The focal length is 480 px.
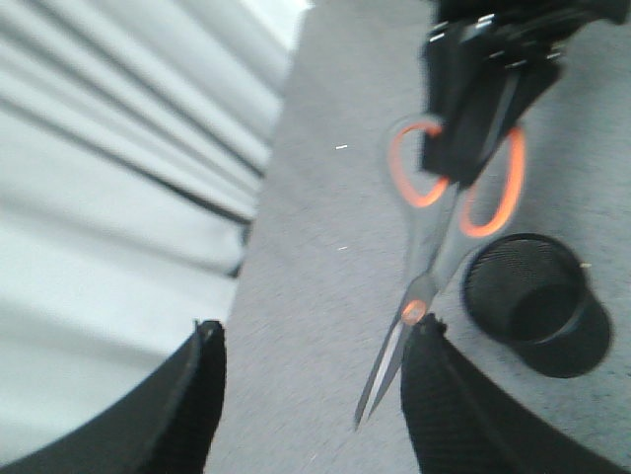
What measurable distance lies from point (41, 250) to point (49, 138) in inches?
5.14

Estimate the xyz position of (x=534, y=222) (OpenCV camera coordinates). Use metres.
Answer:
(0.220, 0.005, 0.493)

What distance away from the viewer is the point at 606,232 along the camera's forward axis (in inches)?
17.60

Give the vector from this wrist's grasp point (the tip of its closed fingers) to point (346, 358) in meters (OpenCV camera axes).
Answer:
(0.034, 0.123, 0.420)

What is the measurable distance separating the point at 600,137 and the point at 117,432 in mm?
540

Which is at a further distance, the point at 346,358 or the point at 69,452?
the point at 346,358

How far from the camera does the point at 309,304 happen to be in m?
0.610

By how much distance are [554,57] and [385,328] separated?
359 mm

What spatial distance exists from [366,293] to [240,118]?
39.5 cm

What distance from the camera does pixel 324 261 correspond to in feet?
2.075

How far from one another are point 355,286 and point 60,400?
1.087 ft

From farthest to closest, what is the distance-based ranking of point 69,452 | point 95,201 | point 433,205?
point 95,201, point 433,205, point 69,452

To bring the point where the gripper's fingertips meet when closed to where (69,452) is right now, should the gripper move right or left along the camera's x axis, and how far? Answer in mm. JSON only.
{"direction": "left", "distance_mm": 31}

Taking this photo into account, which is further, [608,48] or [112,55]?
[112,55]

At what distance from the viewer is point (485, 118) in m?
0.242

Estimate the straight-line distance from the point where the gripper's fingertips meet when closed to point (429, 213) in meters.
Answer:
0.164

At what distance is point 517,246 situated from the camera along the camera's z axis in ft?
1.231

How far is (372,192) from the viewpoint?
645mm

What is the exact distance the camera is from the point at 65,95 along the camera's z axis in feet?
1.814

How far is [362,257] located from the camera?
0.598m

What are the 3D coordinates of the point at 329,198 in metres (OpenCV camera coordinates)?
(0.019, -0.026, 0.688)

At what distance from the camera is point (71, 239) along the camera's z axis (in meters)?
0.526

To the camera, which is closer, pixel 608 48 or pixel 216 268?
pixel 608 48

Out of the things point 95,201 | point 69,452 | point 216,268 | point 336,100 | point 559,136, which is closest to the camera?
point 69,452

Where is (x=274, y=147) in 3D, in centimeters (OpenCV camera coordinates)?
(-7.2, -12.0, 84.1)

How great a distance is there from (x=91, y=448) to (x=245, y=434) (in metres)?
0.551

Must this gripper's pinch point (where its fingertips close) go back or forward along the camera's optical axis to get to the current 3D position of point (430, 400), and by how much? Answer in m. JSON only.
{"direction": "back", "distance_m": 0.023}
